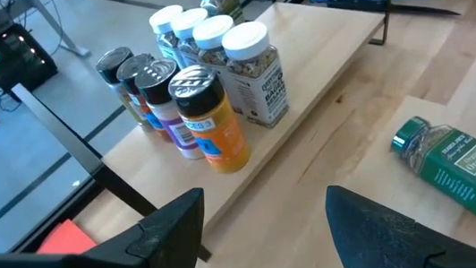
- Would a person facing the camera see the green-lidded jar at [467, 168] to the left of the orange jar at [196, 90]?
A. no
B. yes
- B
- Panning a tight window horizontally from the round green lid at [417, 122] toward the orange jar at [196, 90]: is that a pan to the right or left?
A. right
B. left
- B
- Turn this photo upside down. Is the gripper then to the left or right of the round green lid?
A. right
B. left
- A
